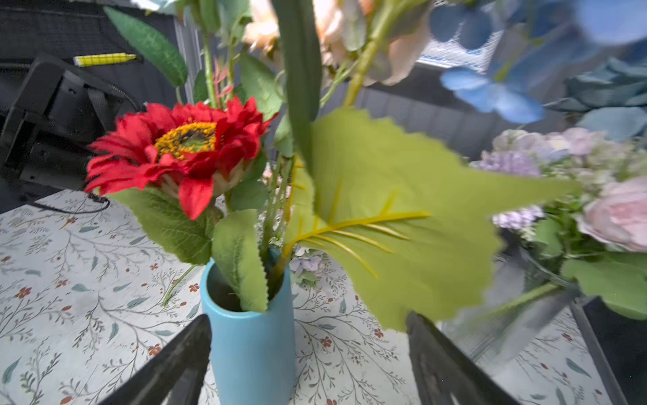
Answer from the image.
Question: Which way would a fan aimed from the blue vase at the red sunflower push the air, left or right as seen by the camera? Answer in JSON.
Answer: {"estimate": "left"}

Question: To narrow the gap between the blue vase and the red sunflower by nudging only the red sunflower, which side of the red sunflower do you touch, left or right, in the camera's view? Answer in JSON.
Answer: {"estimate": "left"}

